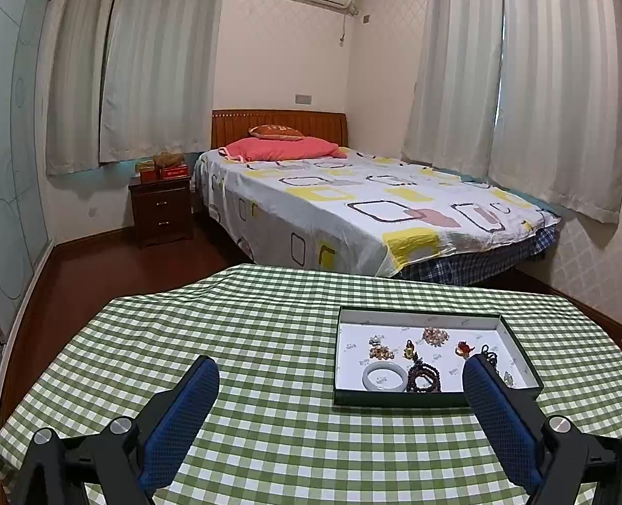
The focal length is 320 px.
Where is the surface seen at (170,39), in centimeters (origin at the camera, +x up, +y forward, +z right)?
(162.3, 184.2, -111.0)

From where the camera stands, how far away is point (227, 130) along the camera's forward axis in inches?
95.65

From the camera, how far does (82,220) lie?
206.1 centimetres

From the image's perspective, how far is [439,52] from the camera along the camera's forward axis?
187.1cm

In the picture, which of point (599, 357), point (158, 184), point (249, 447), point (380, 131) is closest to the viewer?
point (249, 447)

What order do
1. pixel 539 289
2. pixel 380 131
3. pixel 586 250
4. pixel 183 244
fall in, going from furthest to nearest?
1. pixel 380 131
2. pixel 183 244
3. pixel 539 289
4. pixel 586 250

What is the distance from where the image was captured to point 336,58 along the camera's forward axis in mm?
2753

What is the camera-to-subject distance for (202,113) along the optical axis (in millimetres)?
2217

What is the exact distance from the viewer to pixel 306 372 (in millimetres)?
461

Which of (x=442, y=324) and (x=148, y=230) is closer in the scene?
(x=442, y=324)

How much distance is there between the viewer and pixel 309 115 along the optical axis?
9.194ft

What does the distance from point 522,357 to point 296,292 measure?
0.492 meters

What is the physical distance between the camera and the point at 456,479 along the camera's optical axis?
27.4cm

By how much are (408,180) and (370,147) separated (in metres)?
1.258

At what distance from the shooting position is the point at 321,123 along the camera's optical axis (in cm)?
289.1

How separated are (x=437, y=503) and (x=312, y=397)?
22.7 cm

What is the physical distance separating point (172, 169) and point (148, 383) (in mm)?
2022

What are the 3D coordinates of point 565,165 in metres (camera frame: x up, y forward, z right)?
(0.527, 1.313, 1.405)

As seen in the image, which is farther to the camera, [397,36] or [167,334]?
[397,36]

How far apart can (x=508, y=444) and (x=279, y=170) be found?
1.804 meters

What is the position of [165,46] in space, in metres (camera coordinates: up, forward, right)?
(1.567, 1.843, -1.137)

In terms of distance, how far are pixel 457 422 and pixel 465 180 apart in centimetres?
194.5

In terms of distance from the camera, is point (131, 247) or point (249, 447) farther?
point (131, 247)
